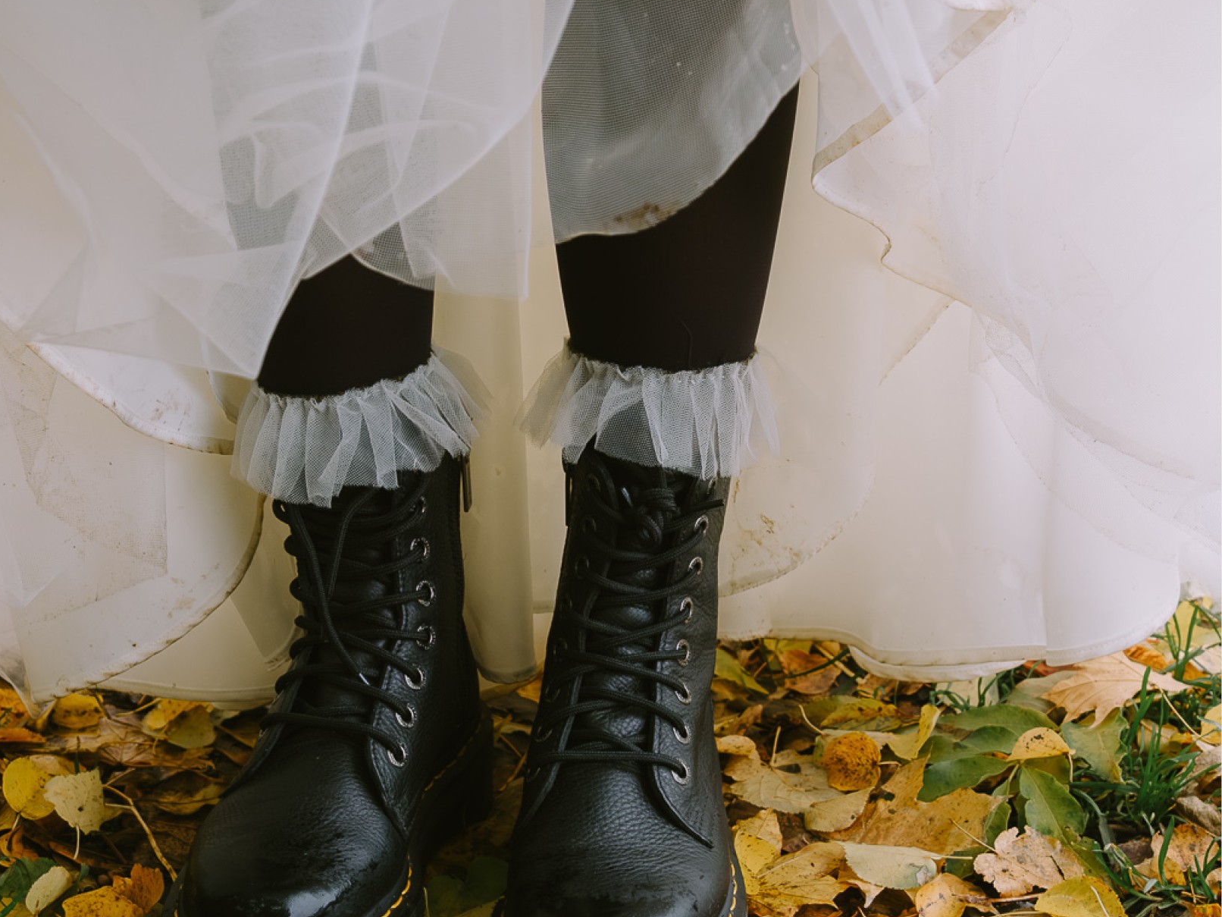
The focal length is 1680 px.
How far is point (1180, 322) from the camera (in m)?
0.72
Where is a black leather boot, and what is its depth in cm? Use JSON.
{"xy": [622, 805], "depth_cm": 73.5}
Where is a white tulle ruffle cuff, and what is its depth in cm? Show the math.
Position in the image: (654, 413)
Opposite edges: (524, 403), (773, 424)
Span in the image = sqrt((773 - 524)^2 + (424 - 403)^2) = 250 px
Physical span: about 11.2 cm
Distance from the camera = focal length * physical span / span in the image = 1680 * 11.2 / 250 = 75.3 cm
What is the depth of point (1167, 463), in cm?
70.8
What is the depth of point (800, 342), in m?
0.85
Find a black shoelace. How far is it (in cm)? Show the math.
Position in the image: (628, 630)
Opposite edges: (603, 761), (656, 485)
Span in the image = sqrt((656 - 603)^2 + (761 - 485)^2) = 281 px
Physical span: about 12.9 cm
Distance from the camera = focal length * physical span / span in the image = 1680 * 12.9 / 281 = 77.1 cm
